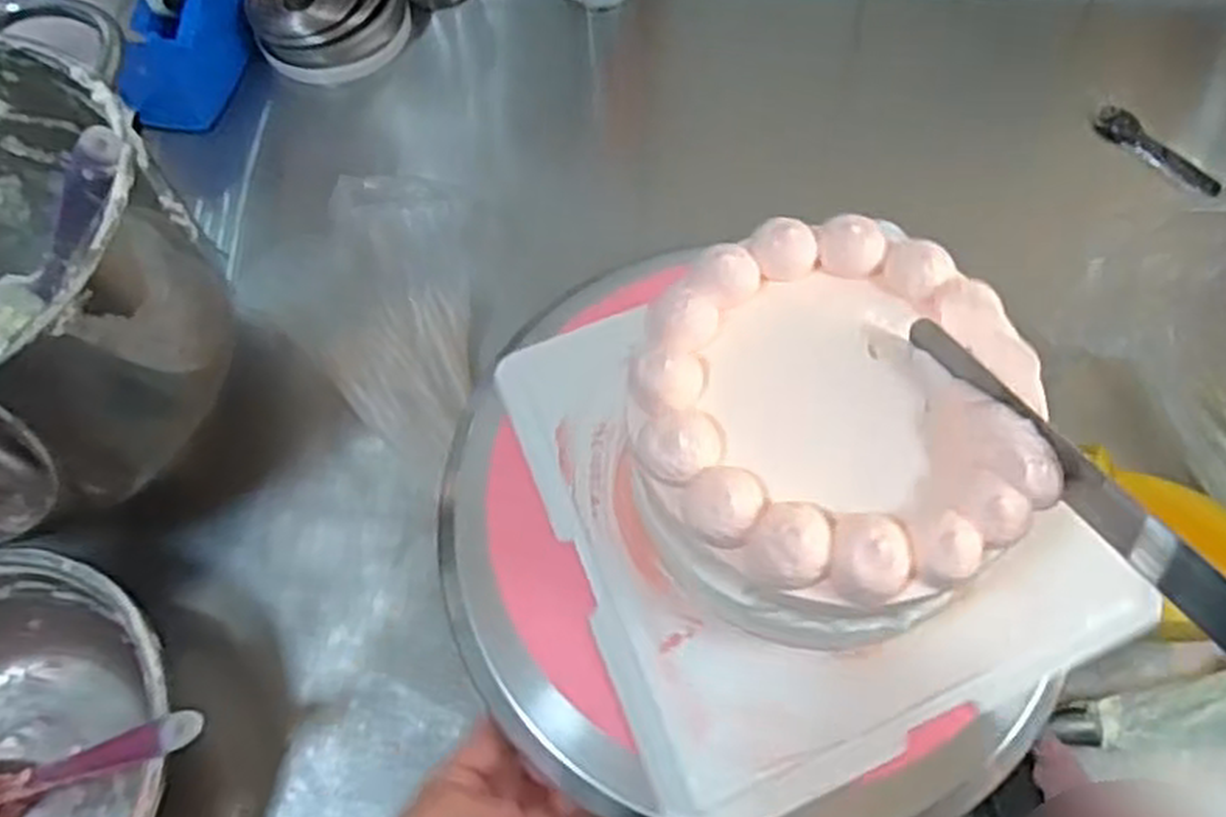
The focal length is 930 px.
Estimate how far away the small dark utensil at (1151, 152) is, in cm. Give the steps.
Endpoints: (1095, 113), (1222, 188)
Real size ≈ 11.4 cm
Size in the image = √((1222 - 1095)² + (188 - 113)²) = 147 px
Distance from the camera = focal length · real size / size in the image = 930 · 11.4 / 147 = 72.1 cm
